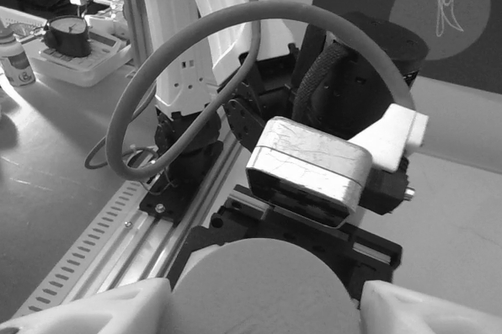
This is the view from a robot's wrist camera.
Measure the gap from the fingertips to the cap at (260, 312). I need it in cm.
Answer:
1.7
